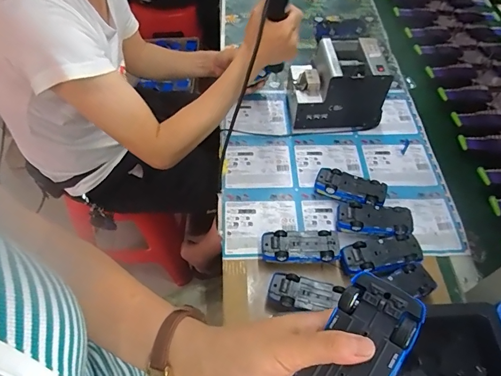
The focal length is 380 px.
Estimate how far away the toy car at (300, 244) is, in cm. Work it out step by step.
Edge pixels: (261, 246), (339, 246)
True span ≈ 13.5 cm
Apparent span = 339 − 261 = 78 px
Distance = focal length × true span / apparent span = 380 × 13.5 / 78 = 65.8 cm
